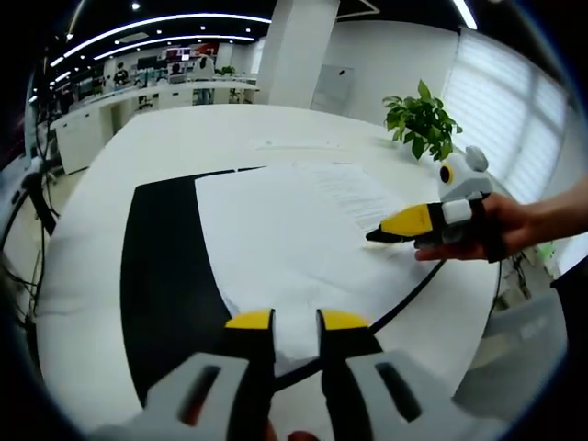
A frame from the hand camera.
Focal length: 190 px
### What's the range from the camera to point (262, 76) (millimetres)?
About 2309 mm from the camera.

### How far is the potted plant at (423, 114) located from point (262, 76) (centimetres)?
~263.9 cm

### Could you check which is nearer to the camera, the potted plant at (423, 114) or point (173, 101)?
The potted plant at (423, 114) is closer.

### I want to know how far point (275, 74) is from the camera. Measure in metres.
About 2.092 m from the camera.

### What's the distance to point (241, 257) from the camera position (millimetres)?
It's 197 mm away.

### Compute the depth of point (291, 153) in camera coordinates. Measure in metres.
Roughly 0.433 m.

